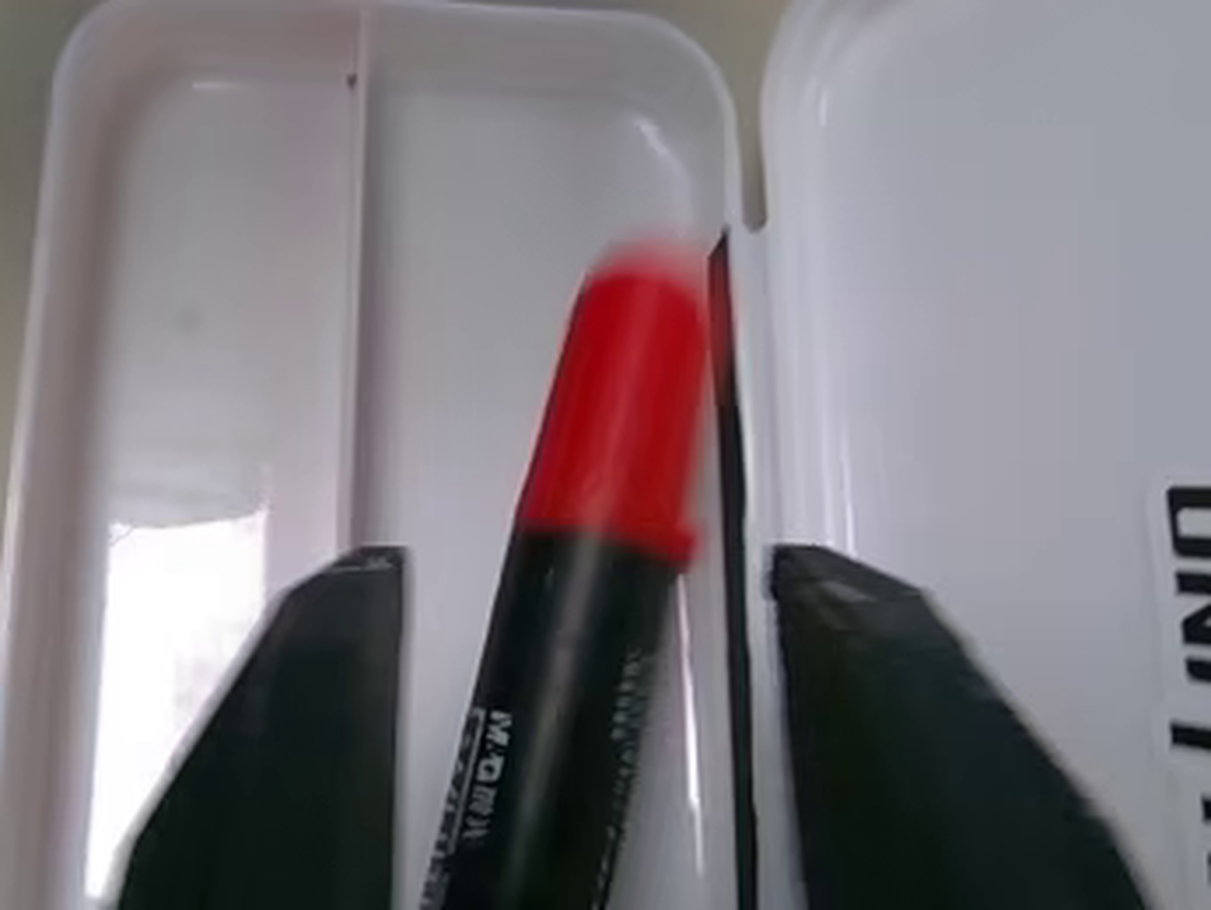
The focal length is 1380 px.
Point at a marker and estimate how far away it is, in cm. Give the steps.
Pixel: (607, 544)
Opposite edges: (481, 675), (644, 713)
Apparent span = √((644 − 481)² + (713 − 675)²) = 167 px
Physical span ≈ 1.8 cm
Depth = focal length × physical span / apparent span = 1380 × 1.8 / 167 = 14.9 cm
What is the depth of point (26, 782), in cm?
15.6
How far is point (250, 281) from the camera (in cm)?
17.5
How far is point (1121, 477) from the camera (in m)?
0.13
